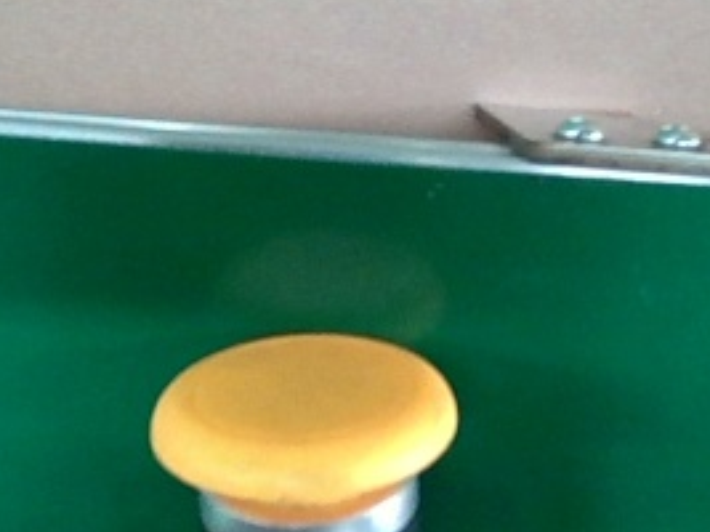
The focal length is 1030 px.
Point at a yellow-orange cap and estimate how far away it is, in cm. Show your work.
Pixel: (299, 429)
Edge pixels: (152, 429), (456, 429)
Size in the image = 456 - 152 = 304 px
True size ≈ 3.8 cm
Depth = focal length * true size / size in the image = 1030 * 3.8 / 304 = 12.9 cm
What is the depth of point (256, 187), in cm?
14.4
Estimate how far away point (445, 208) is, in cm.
14.6
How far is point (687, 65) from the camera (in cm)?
21.2
